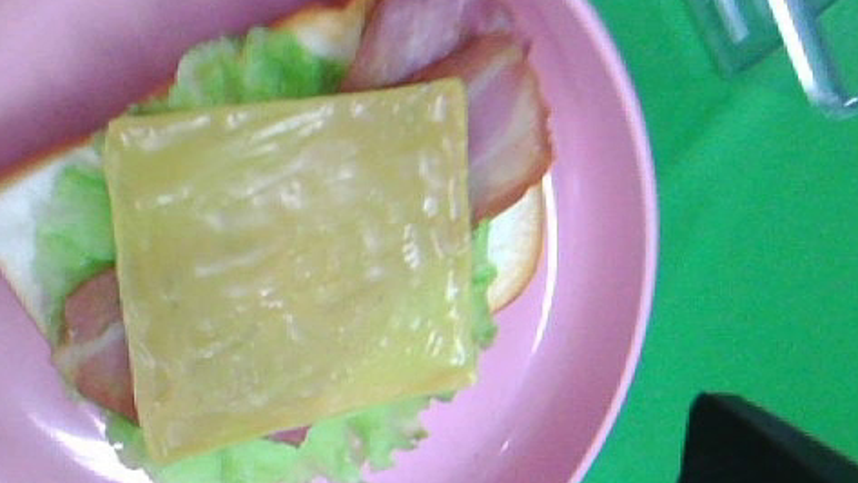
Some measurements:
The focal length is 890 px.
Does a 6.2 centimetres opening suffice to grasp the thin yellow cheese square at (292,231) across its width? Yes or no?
No.
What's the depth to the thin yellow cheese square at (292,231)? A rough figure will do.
22 centimetres.
